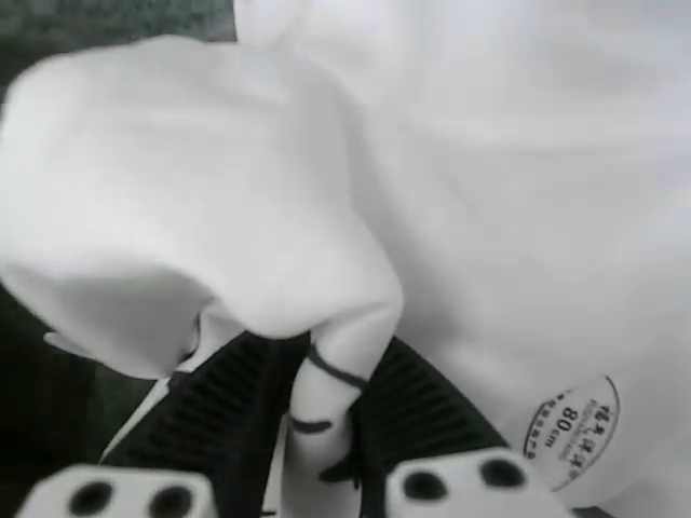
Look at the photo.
| the surface at 604,481/the surface at 19,32 farther from lens | surface at 604,481 |
| true distance the surface at 654,178 to the surface at 410,213 (metres) | 0.070 |
| the surface at 410,213 vs the surface at 436,420 farther | surface at 410,213 |
